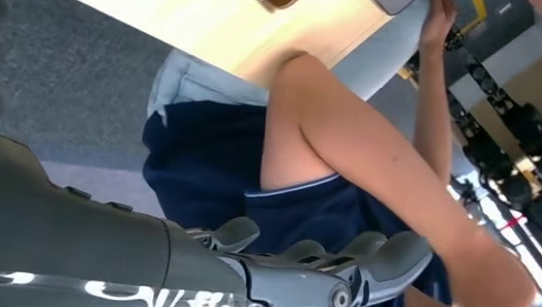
Q1. Which object, the spot at pixel <238, 206> or the spot at pixel <319, 202>, has more distance to the camera?
A1. The spot at pixel <238, 206>.

Q2. Estimate the real-world distance between the spot at pixel <462, 184> and the spot at pixel <314, 167>. A rough figure will do.
A2. About 224cm.

Q3. Which one is deeper in the image, the spot at pixel <446, 8> or the spot at pixel <314, 167>?
A3. The spot at pixel <446, 8>.

Q4. How far off is the spot at pixel <361, 177> from whoever took this picture? A rough figure will do.
A4. About 52cm.

Q5. How far does the camera sit from the spot at pixel <352, 188>? A rough figure will do.
A5. About 55cm.

Q6. Is the spot at pixel <462, 184> more than 100cm from where the picture was taken? Yes or no?
A6. Yes.

